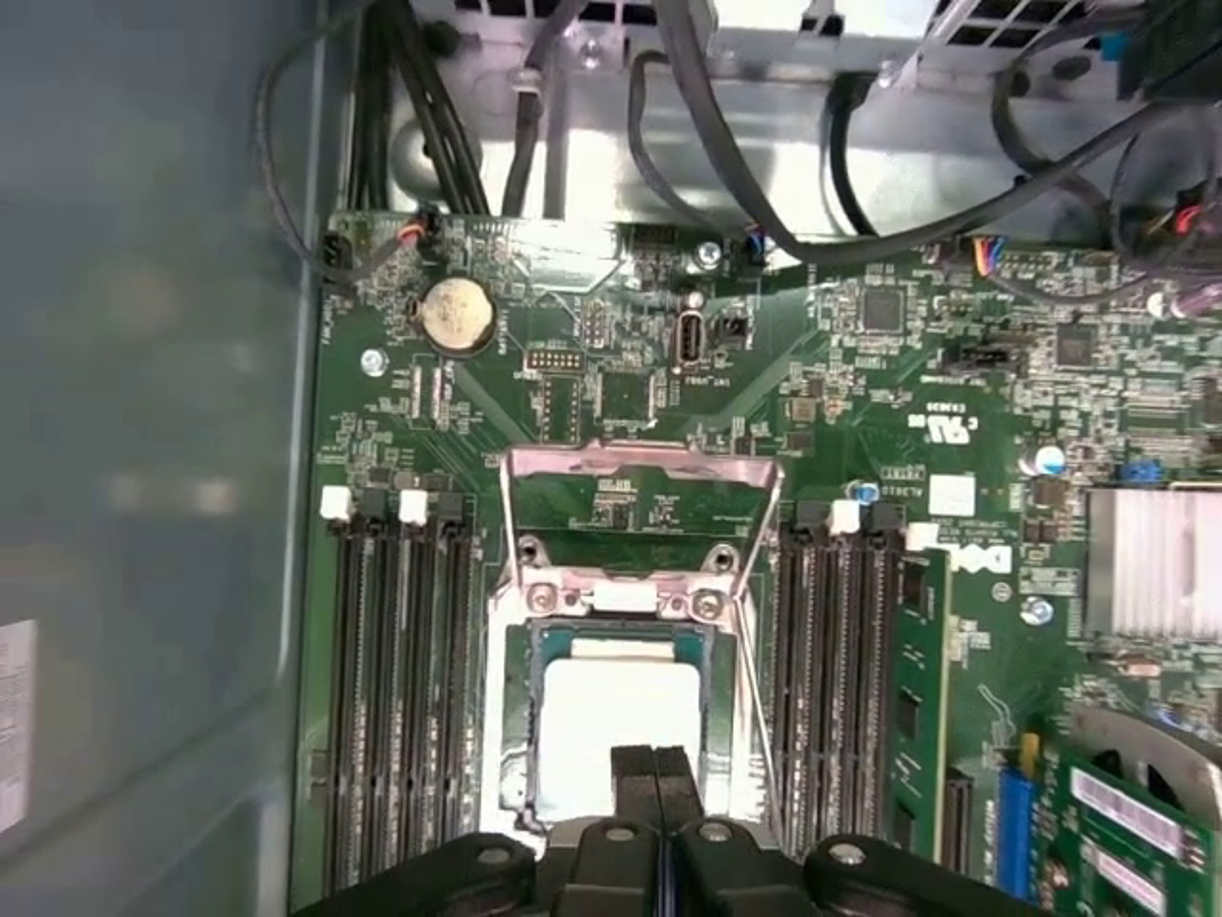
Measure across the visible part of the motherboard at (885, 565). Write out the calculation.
Real size: about 25.3 cm
Opposite edges: (308, 561), (1206, 568)
Size in the image = sqrt((1206 - 308)^2 + (568 - 561)^2) = 898 px
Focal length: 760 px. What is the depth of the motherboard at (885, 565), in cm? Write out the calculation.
Distance = focal length * real size / size in the image = 760 * 25.3 / 898 = 21.4 cm
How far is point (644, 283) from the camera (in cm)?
21.9
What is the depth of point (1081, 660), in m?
0.219
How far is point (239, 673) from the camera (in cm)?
18.2
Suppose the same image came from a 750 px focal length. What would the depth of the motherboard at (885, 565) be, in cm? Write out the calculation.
Distance = focal length * real size / size in the image = 750 * 25.3 / 898 = 21.1 cm
